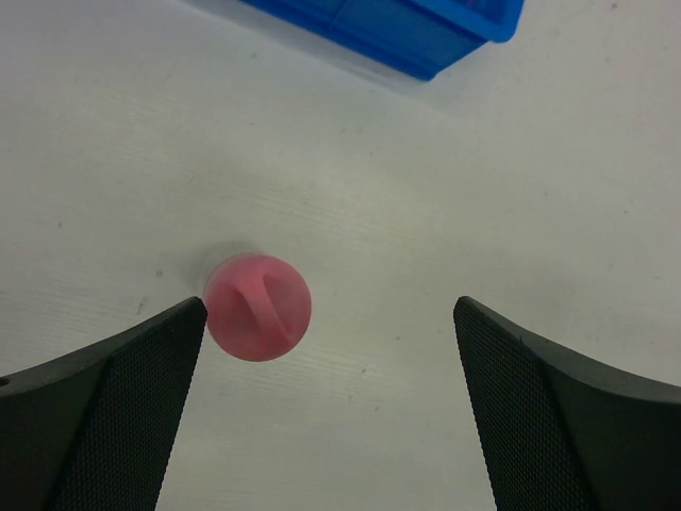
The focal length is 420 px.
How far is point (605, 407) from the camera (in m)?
0.066
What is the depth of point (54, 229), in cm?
24.2
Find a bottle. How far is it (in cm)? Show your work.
Position in the image: (259, 308)
Edges: (257, 252), (257, 361)
Size in the image = 361 - 252 = 109 px
Physical size: about 4.2 cm
Distance from the camera = focal length * physical size / size in the image = 420 * 4.2 / 109 = 16.2 cm
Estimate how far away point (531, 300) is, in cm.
35.4
